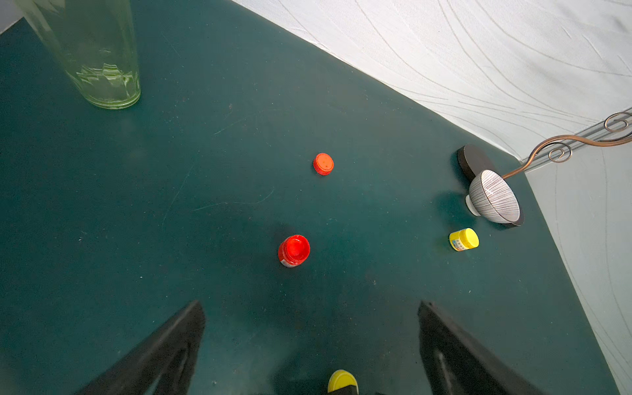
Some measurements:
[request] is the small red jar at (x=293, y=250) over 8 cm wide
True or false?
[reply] False
